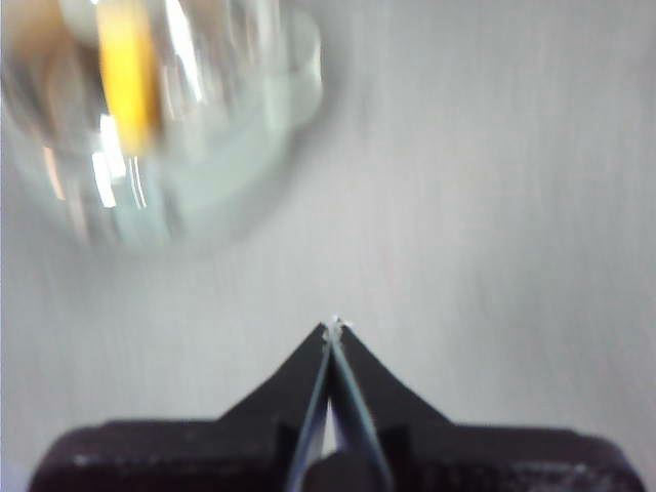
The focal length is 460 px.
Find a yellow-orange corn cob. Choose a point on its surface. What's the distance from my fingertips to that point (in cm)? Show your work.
Where the fingertips would meet: at (335, 333), depth ≈ 13.4 cm
Yellow-orange corn cob: at (128, 72), depth ≈ 39.9 cm
Ahead = object depth - fingertip depth = 39.9 - 13.4 = 26.5 cm
Right of the fingertips ≈ -17.8 cm
Down from the fingertips ≈ -17.4 cm
Total distance = √(ahead² + right² + down²) = √(26.5² + (-17.8)² + (-17.4)²) = 36.4 cm
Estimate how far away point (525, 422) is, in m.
0.39
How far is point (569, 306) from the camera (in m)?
0.43
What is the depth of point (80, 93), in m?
0.45
